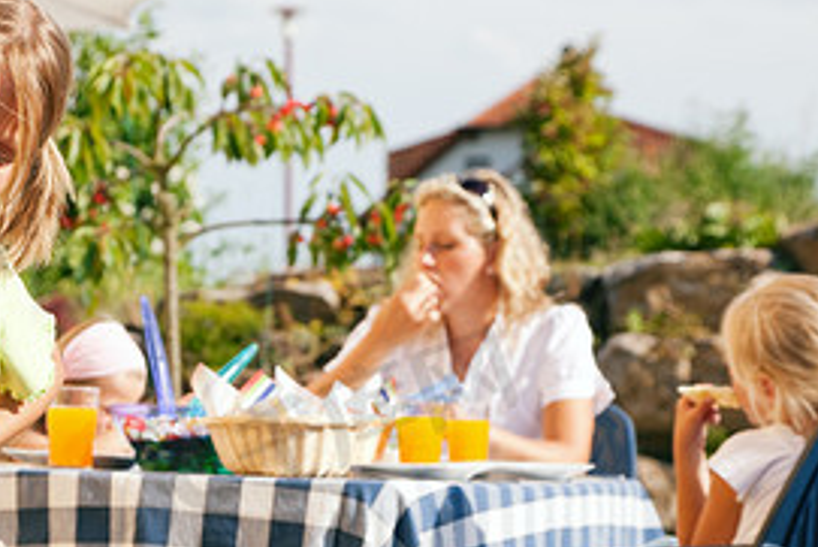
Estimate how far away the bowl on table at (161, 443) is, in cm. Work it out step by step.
Edges: (113, 408), (224, 472)
Actual size ≈ 22.6 cm
Apparent size = √((224 − 113)² + (472 − 408)²) = 128 px
Focal length ≈ 1850 px
Distance = focal length × actual size / apparent size = 1850 × 22.6 / 128 = 326.6 cm
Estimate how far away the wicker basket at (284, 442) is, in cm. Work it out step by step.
Edges: (210, 441), (383, 449)
Actual size ≈ 28.7 cm
Apparent size = √((383 − 210)² + (449 − 441)²) = 173 px
Distance = focal length × actual size / apparent size = 1850 × 28.7 / 173 = 306.9 cm
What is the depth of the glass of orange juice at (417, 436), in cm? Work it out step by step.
Edges: (419, 409), (419, 464)
Actual size ≈ 10.0 cm
Apparent size = 464 − 409 = 55 px
Distance = focal length × actual size / apparent size = 1850 × 10.0 / 55 = 336.4 cm
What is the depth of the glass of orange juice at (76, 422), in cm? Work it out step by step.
Edges: (74, 385), (69, 468)
Actual size ≈ 15.0 cm
Apparent size = √((74 − 69)² + (468 − 385)²) = 83 px
Distance = focal length × actual size / apparent size = 1850 × 15.0 / 83 = 334.3 cm
